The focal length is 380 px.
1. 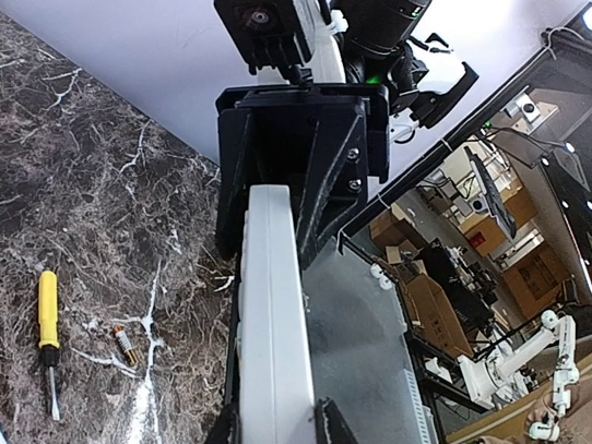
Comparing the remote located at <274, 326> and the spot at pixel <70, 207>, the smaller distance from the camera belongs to the remote located at <274, 326>.
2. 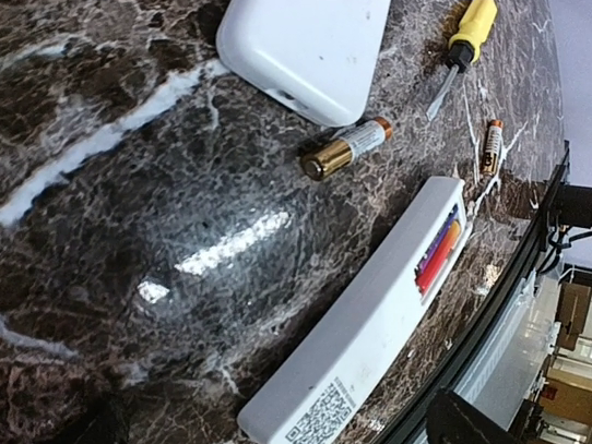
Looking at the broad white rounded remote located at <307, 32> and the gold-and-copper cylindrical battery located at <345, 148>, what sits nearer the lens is the broad white rounded remote.
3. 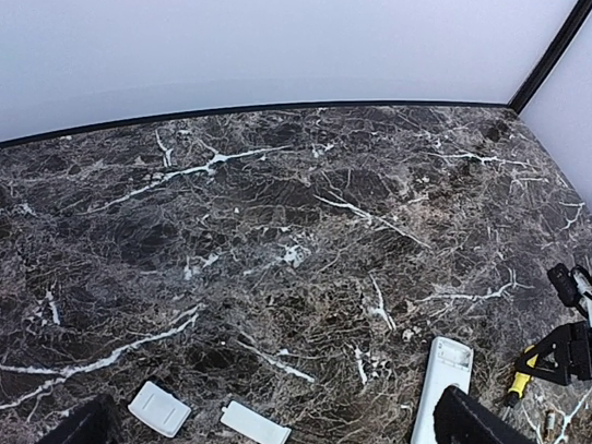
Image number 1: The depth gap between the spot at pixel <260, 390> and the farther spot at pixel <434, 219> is 15 ft.
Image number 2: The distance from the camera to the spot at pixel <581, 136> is 2 ft.
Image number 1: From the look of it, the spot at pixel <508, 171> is 18 ft from the camera.
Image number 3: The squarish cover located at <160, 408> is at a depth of 1 ft.
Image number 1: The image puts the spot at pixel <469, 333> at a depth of 12 ft.
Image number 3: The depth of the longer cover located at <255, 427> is 1 ft.
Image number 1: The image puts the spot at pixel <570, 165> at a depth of 15 ft.
